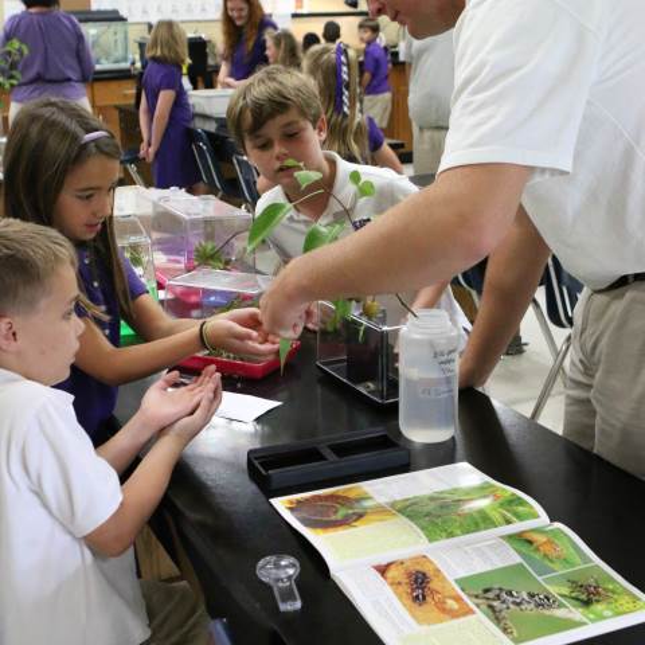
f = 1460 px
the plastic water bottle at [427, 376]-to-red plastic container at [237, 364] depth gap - 0.3 metres
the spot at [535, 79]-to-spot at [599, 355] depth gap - 0.3 metres
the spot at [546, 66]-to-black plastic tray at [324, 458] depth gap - 0.2 metres
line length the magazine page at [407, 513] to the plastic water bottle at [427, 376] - 0.2 metres
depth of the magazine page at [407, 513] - 1.6 metres
